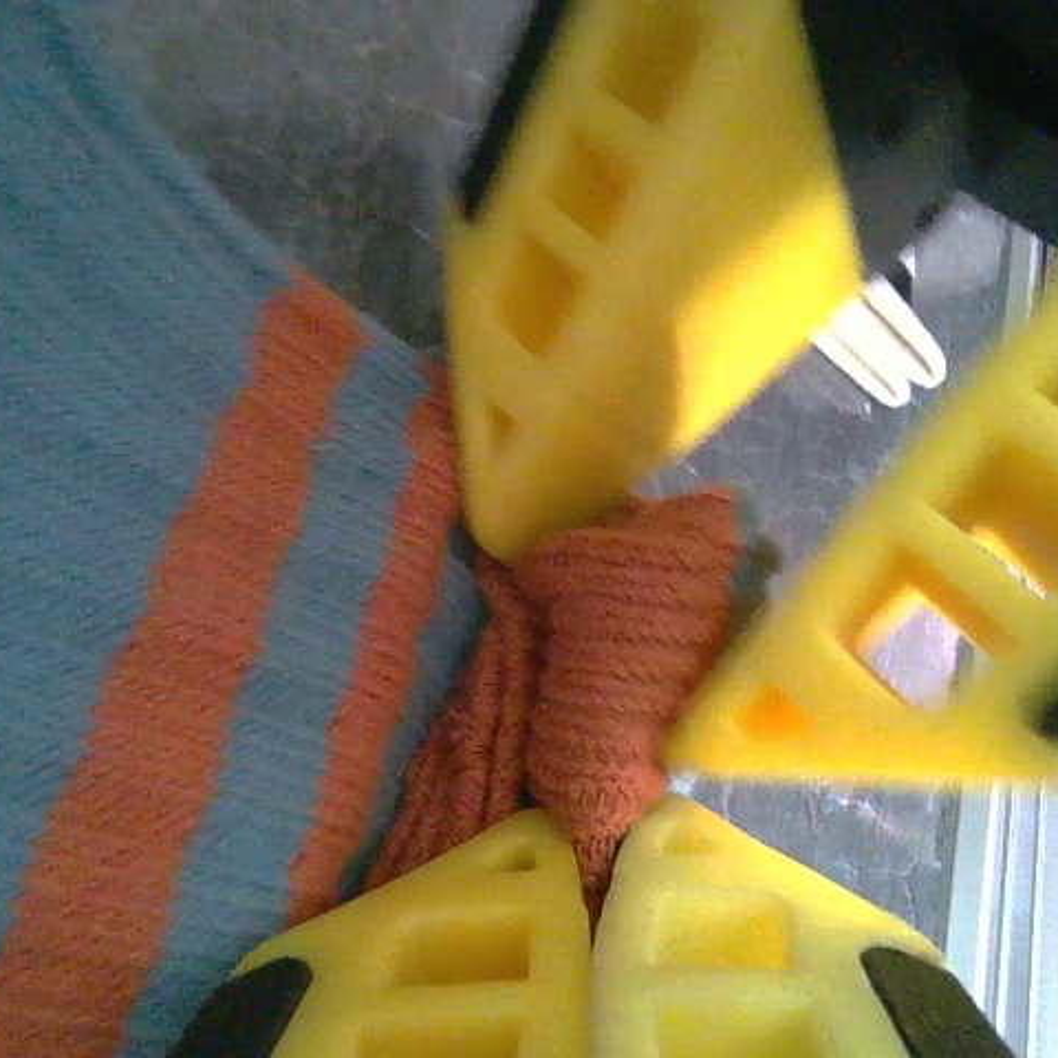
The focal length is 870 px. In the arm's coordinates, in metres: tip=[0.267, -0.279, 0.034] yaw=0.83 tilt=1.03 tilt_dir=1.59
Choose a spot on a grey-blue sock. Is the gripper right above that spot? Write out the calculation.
Grey-blue sock: pixel (80, 441)
Going straight down, the gripper lands at: (469, 832)
Offset right in the image ~ -0.048 m
Offset up in the image ~ 0.040 m
Image right, in the arm's axes = (cos(yaw), sin(yaw)) = (cos(0.83), sin(0.83)) = (0.675, 0.738)
Image up, in the arm's axes = (-sin(yaw), cos(yaw)) = (-0.738, 0.675)
Move = offset right * image right + offset up * image up = -0.048 * (0.675, 0.738) + 0.040 * (-0.738, 0.675) = (-0.062, -0.008) m
New position = tip + move = (0.267, -0.279) + (-0.062, -0.008) = (0.205, -0.287) m
Distance to move = sqrt((-0.062)**2 + (-0.008)**2) = 0.063 m
Lined up (within 0.02 m)? 0.063 >= 0.02, so no
